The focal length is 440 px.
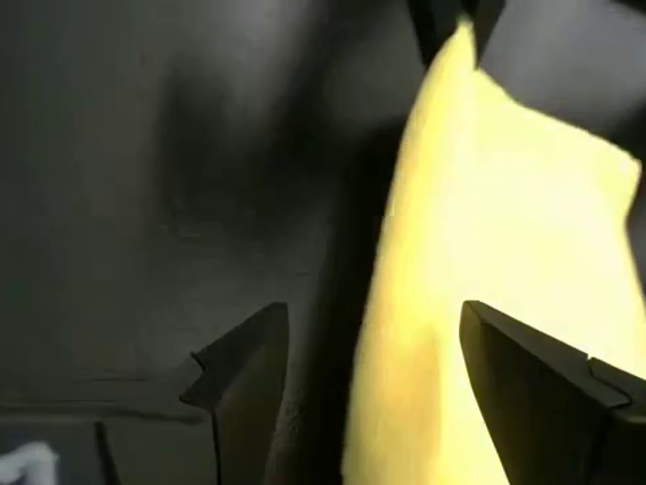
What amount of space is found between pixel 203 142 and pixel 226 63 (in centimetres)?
4.2

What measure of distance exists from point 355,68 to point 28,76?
13.2 centimetres

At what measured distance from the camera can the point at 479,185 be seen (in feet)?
0.603

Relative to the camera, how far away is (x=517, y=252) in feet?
0.581

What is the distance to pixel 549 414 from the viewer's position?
6.9cm

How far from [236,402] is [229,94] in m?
0.136

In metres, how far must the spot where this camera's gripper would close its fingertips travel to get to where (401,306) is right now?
0.028

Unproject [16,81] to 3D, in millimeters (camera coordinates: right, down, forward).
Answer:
(-99, -52, 143)

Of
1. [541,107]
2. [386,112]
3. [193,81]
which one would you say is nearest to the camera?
[193,81]

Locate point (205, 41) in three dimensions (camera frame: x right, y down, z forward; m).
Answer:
(-0.048, -0.083, 0.180)

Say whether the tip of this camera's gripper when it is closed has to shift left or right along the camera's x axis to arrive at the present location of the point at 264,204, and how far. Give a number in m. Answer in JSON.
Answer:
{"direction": "left", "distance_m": 0.034}

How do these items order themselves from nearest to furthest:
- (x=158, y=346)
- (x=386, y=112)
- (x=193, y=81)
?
(x=158, y=346), (x=193, y=81), (x=386, y=112)

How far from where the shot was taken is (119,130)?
0.149m

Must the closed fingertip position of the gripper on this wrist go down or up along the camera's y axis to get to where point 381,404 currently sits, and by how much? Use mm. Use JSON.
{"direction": "down", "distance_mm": 27}

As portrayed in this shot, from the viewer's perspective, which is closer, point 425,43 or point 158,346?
point 158,346

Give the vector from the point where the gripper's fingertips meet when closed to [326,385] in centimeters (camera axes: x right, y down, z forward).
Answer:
(-1.2, 2.6, 2.8)

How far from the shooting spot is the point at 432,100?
0.518ft

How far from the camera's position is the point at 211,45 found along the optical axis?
18.1 centimetres

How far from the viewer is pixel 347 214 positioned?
168mm

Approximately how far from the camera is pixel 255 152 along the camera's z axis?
0.165 m

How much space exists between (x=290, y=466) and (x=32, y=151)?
0.122m

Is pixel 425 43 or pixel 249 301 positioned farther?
pixel 425 43

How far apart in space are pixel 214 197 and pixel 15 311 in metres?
0.066

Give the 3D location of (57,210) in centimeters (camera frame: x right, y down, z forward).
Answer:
(-7.9, -0.9, 13.0)

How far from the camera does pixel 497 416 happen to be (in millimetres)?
86

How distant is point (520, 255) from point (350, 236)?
7.2 cm

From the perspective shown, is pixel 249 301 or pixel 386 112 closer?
pixel 249 301
